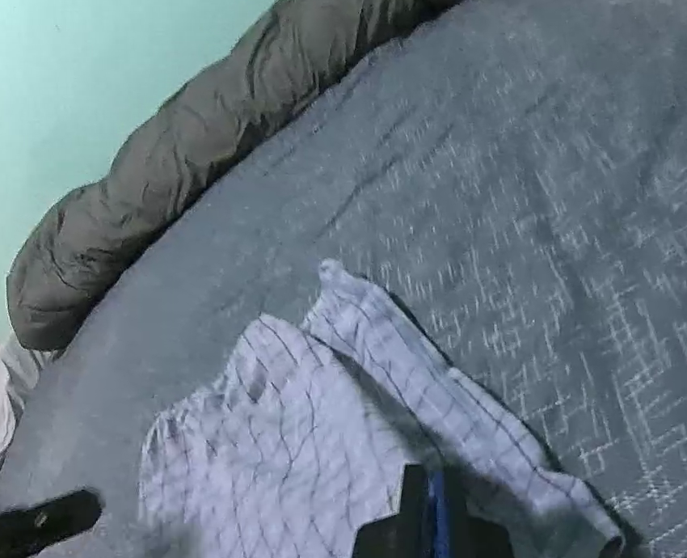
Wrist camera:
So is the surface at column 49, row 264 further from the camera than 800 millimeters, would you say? Yes
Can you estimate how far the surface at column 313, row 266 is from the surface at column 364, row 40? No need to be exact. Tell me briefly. Looks like 459 millimeters.
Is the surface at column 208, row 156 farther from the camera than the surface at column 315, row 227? Yes
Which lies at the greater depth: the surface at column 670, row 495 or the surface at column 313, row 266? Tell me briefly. Looks like the surface at column 313, row 266.
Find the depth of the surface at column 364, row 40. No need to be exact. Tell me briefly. Around 661 millimeters.
